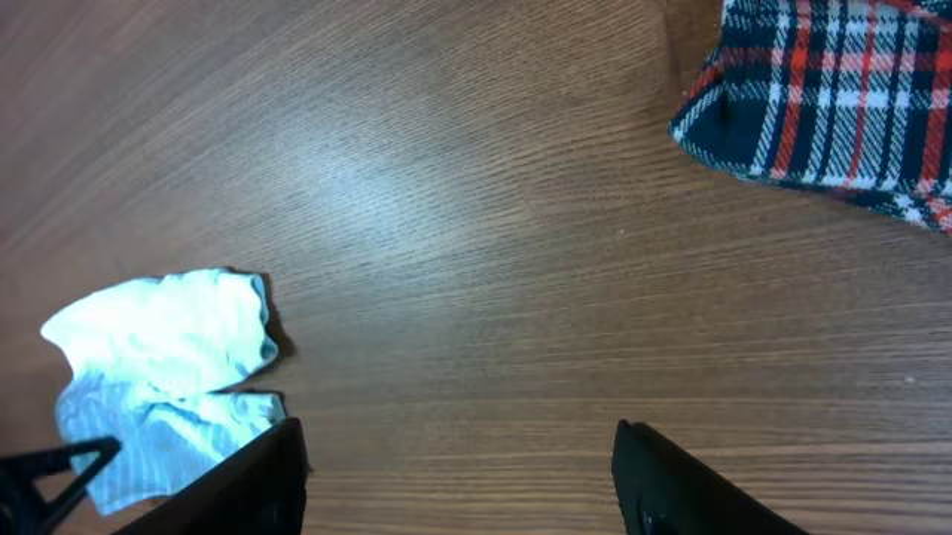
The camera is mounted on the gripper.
How far ahead of the fingertips is the cloth seen at 164,341, measured along the gripper's pointing direction?
0.248 meters

How much left-right adjustment before the fingers are lined up with the cloth seen at 164,341?
Left by 0.246 meters

